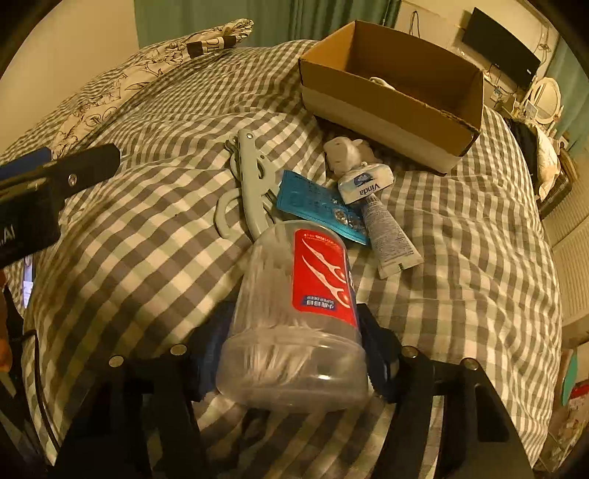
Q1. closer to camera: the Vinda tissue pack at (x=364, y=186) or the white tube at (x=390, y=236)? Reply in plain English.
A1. For the Vinda tissue pack at (x=364, y=186) versus the white tube at (x=390, y=236), closer to the camera is the white tube.

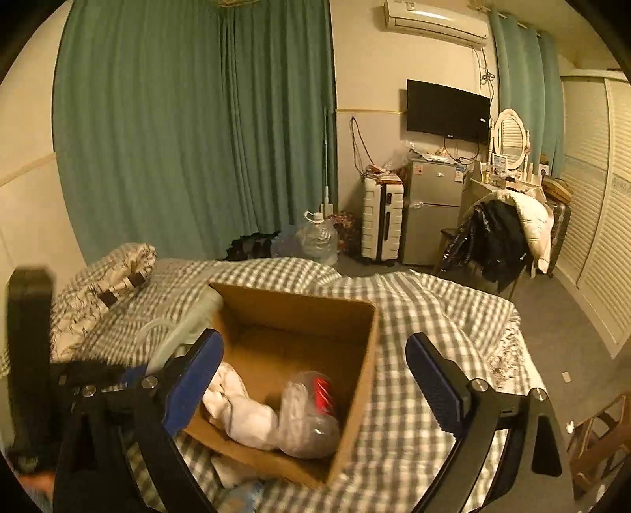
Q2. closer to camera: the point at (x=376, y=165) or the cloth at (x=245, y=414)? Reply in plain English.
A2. For the point at (x=376, y=165) versus the cloth at (x=245, y=414), closer to the camera is the cloth at (x=245, y=414).

